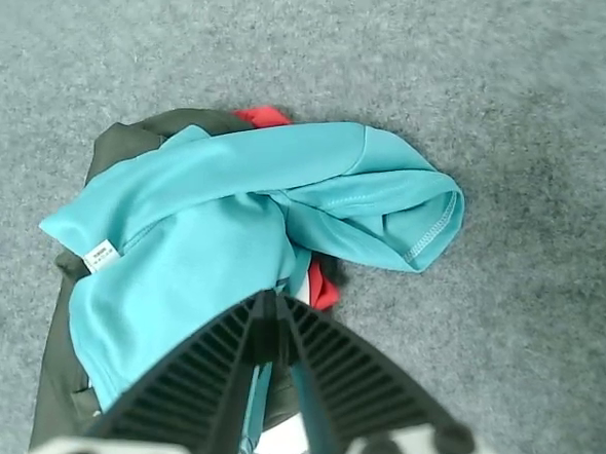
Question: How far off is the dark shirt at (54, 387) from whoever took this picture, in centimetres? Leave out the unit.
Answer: 27.7

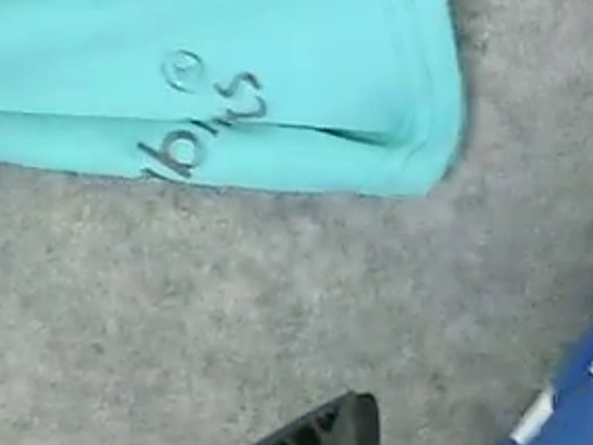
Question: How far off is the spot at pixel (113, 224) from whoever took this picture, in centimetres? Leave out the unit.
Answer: 30.0

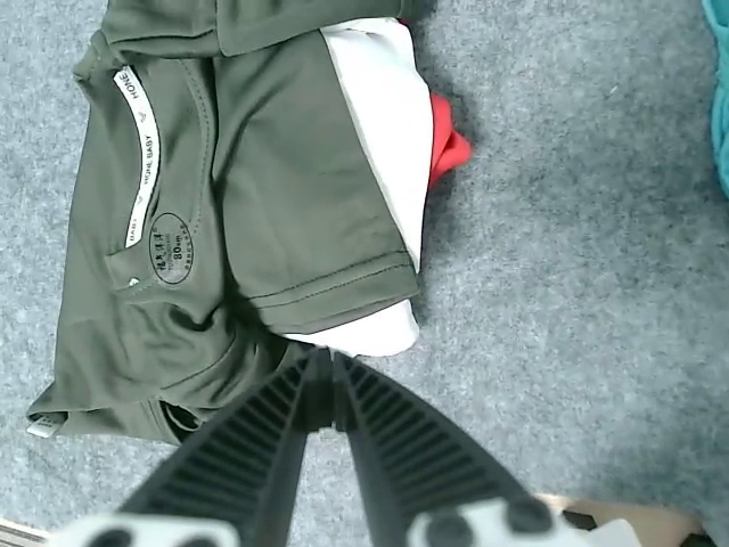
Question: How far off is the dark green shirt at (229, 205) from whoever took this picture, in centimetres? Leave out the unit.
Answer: 19.2

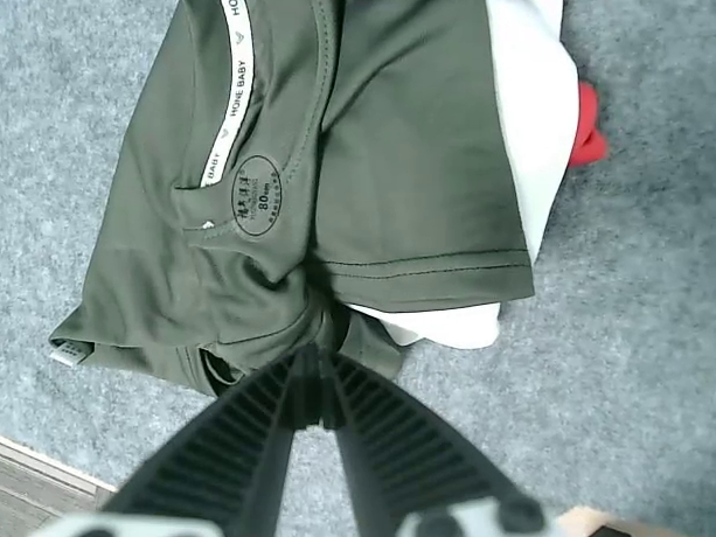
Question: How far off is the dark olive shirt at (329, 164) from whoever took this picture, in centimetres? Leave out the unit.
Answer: 19.1

